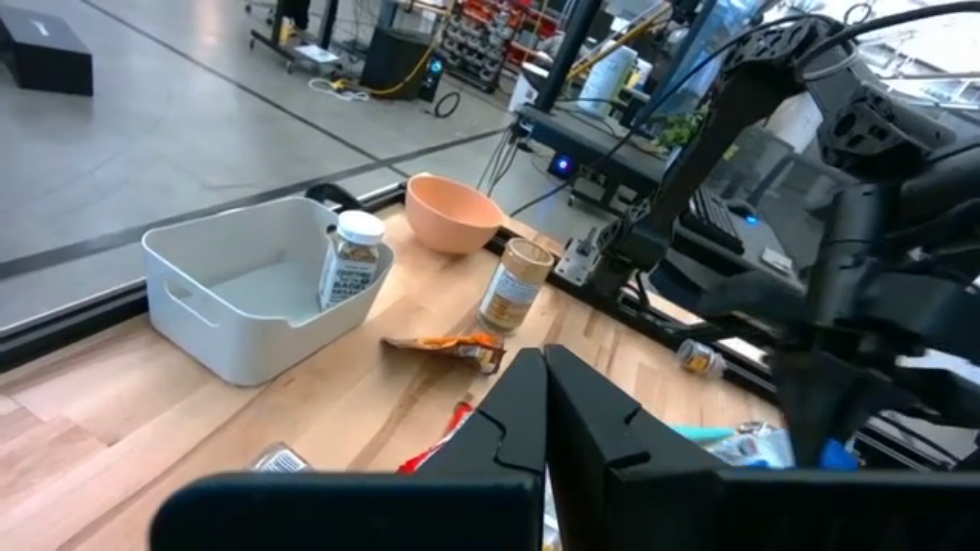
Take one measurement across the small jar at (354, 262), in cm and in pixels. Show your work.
Real size ~ 4.7 cm
Endpoints: (329, 256), (376, 269)
Apparent size = sqrt((376 - 329)**2 + (269 - 256)**2) = 49 px
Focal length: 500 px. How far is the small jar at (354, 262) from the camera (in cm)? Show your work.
Depth = focal length * real size / apparent size = 500 * 4.7 / 49 = 48.0 cm
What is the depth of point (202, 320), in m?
0.38
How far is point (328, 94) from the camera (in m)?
4.12
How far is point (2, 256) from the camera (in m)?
1.52
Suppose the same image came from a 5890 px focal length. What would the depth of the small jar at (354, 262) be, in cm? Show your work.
Depth = focal length * real size / apparent size = 5890 * 4.7 / 49 = 565.0 cm
